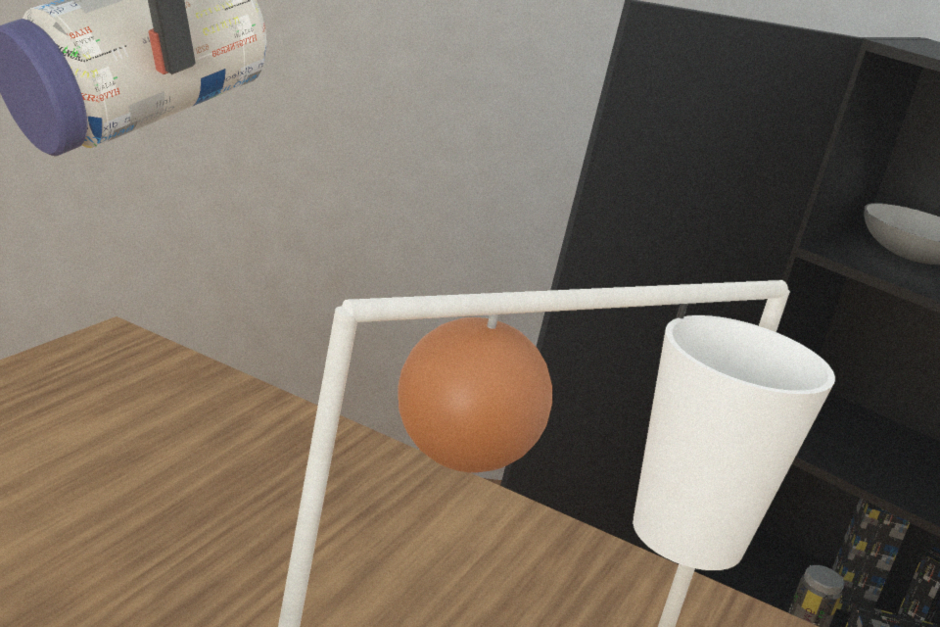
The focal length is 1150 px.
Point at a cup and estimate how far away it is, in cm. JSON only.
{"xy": [723, 436], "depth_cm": 49.6}
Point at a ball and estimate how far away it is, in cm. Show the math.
Location: (475, 395)
Edges: (420, 340), (529, 449)
Span in pixels = √((529 - 420)² + (449 - 340)²) = 154 px
Real span ≈ 6.4 cm
Depth = focal length × real span / span in pixels = 1150 × 6.4 / 154 = 47.8 cm
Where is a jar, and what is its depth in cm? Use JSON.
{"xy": [111, 67], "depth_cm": 53.7}
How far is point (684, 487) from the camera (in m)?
0.514
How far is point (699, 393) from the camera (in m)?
0.494
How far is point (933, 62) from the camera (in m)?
1.576
